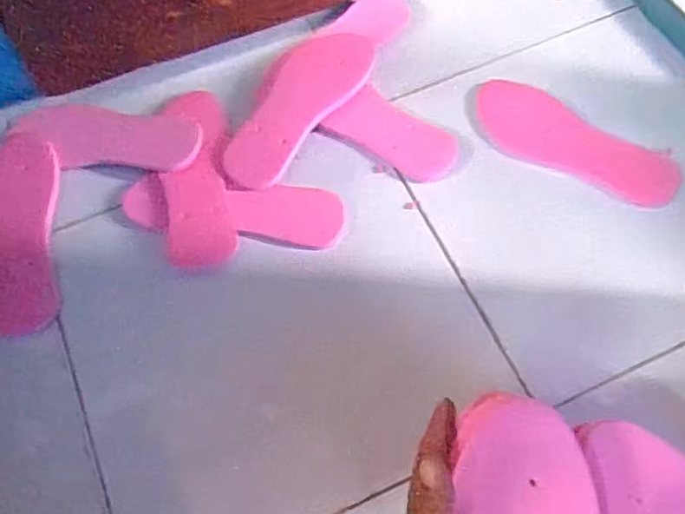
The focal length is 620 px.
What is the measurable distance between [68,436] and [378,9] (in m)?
0.60

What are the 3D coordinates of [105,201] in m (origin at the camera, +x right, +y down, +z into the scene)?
(-0.266, -0.062, 0.690)

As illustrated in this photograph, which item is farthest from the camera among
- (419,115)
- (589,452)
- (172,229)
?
(419,115)

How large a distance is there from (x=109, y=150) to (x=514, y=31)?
1.697 feet

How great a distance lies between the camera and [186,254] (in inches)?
25.57

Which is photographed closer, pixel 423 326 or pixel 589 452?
pixel 589 452

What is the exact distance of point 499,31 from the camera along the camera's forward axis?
2.558 feet

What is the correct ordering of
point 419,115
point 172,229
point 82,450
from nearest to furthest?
point 82,450 < point 172,229 < point 419,115

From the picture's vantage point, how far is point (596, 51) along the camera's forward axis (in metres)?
0.80

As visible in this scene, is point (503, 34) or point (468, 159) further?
point (503, 34)

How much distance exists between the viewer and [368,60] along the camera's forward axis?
0.75 metres

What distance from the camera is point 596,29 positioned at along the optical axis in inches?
31.44

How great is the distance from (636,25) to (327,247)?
1.604 ft

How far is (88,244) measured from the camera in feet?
2.17

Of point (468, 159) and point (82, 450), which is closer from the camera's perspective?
point (82, 450)

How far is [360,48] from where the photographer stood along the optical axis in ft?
2.47

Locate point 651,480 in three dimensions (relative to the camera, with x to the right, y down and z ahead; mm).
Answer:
(209, 151, 416)

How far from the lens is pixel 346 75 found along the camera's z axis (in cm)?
74.0

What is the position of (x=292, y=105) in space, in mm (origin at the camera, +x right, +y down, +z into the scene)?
(-59, -178, 724)

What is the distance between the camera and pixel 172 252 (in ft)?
2.13

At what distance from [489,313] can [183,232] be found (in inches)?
13.12

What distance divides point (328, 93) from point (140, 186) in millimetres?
243

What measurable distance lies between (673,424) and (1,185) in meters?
0.74
